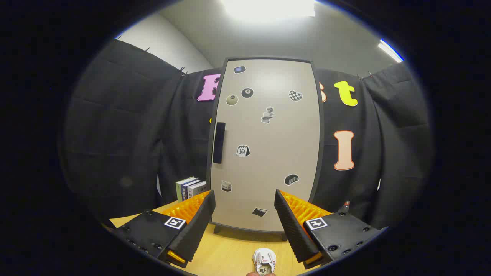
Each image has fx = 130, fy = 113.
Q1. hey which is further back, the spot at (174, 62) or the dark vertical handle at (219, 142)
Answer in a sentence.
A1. Comparing the dark vertical handle at (219, 142) and the spot at (174, 62), the more distant object is the spot at (174, 62).

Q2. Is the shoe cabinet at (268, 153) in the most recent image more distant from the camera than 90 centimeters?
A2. no

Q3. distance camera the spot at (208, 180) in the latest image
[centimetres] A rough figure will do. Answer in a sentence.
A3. The depth at the spot at (208, 180) in the latest image is 44 centimeters.

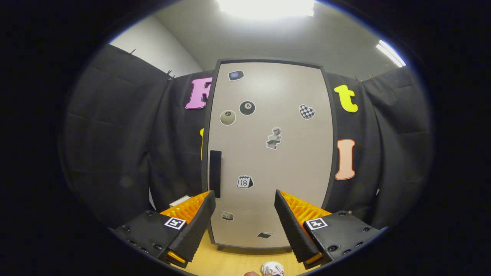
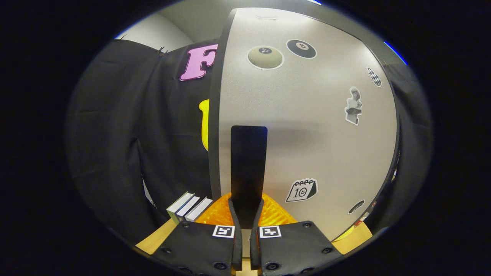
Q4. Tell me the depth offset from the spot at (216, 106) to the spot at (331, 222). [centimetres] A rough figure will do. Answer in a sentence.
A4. In this image, the spot at (331, 222) is behind the spot at (216, 106) by roughly 3 centimeters.

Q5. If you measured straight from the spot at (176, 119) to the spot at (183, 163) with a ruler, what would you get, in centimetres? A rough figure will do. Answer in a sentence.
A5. Measured in 3D, the distance from the spot at (176, 119) to the spot at (183, 163) is 30 centimeters.

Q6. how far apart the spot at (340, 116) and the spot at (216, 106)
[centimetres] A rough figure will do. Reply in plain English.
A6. Straight-line distance, the spot at (340, 116) to the spot at (216, 106): 15 centimeters.

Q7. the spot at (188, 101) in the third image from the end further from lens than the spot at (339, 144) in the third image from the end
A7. yes

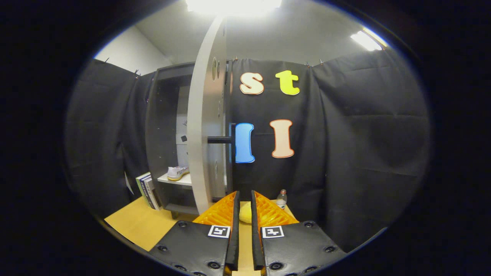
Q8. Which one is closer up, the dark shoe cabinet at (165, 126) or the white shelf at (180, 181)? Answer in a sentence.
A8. In the depth comparison of the dark shoe cabinet at (165, 126) and the white shelf at (180, 181), the closer one is the white shelf.

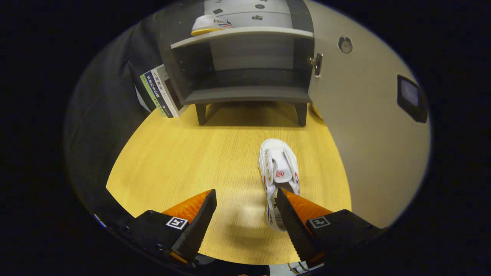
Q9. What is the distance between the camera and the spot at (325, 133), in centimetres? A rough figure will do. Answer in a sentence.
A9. The spot at (325, 133) lies at roughly 33 centimeters from the camera.

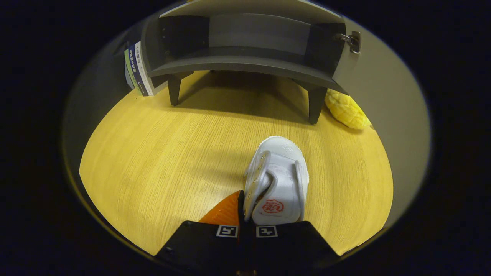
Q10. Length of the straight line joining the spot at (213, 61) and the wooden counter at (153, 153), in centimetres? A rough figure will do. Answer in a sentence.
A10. Taking depth into account, the spot at (213, 61) and the wooden counter at (153, 153) are 22 centimeters apart.

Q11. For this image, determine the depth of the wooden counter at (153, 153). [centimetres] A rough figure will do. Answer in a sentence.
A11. The distance between the lens and the wooden counter at (153, 153) is 19 centimeters.

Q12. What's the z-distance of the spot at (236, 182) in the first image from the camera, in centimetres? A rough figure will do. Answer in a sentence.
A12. The depth at the spot at (236, 182) in the first image is 42 centimeters.

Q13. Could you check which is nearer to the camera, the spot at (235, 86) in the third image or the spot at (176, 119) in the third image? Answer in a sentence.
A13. Comparing how far the spot at (235, 86) in the third image and the spot at (176, 119) in the third image are from the camera, the nearer is the spot at (235, 86) in the third image.

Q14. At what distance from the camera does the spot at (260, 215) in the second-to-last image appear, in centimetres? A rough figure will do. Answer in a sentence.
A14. The depth of the spot at (260, 215) in the second-to-last image is 22 centimeters.

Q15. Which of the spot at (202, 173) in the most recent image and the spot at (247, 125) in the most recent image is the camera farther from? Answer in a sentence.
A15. Of the two, the spot at (202, 173) in the most recent image and the spot at (247, 125) in the most recent image, the farther is the spot at (247, 125) in the most recent image.

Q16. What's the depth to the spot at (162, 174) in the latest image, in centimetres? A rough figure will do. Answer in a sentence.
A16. Looking through the camera, the spot at (162, 174) in the latest image is about 17 centimeters away.

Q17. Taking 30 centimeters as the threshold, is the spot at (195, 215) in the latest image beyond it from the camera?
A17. no

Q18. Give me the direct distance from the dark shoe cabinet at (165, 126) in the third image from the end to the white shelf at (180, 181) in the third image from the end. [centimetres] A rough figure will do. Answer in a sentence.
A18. The Euclidean distance from the dark shoe cabinet at (165, 126) in the third image from the end to the white shelf at (180, 181) in the third image from the end measures 35 centimeters.

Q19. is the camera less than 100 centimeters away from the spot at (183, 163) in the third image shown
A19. yes

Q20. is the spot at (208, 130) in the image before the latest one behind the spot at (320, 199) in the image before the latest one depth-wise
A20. yes

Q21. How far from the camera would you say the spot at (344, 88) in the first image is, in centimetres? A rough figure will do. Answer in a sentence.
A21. The spot at (344, 88) in the first image is at a depth of 79 centimeters.

